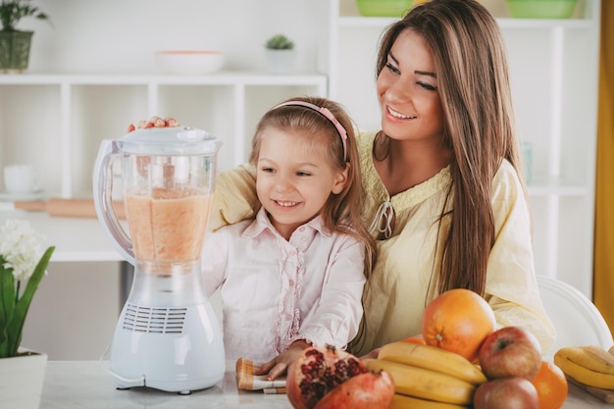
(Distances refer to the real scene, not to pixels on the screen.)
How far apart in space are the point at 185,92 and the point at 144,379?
2.03 m

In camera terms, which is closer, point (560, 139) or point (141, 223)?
point (141, 223)

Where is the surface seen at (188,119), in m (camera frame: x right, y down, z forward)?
(-0.41, -0.30, 3.09)

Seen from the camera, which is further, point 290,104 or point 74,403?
point 290,104

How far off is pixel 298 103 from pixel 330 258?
0.28 m

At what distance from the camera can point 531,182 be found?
3008 millimetres

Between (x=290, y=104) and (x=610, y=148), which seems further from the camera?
(x=610, y=148)

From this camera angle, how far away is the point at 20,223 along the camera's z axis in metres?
1.45

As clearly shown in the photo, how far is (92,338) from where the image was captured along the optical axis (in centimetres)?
319

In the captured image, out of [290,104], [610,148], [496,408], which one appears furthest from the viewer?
[610,148]

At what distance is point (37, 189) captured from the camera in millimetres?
2955

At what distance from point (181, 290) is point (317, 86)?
1.71 meters

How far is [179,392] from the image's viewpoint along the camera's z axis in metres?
1.18

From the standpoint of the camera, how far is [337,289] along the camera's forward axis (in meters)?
1.49

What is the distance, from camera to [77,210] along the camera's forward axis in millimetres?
2787

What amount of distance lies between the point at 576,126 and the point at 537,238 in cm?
45

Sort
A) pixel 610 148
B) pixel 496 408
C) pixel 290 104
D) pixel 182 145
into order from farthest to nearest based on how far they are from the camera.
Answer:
pixel 610 148 > pixel 290 104 > pixel 182 145 > pixel 496 408

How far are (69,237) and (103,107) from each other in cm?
62

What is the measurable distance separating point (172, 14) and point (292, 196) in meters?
1.71

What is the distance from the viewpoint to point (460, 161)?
160 cm

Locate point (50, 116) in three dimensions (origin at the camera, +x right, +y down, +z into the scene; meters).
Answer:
(-0.88, -0.30, 3.06)

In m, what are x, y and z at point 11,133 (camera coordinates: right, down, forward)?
(-1.01, -0.24, 3.05)

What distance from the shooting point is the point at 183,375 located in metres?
1.17
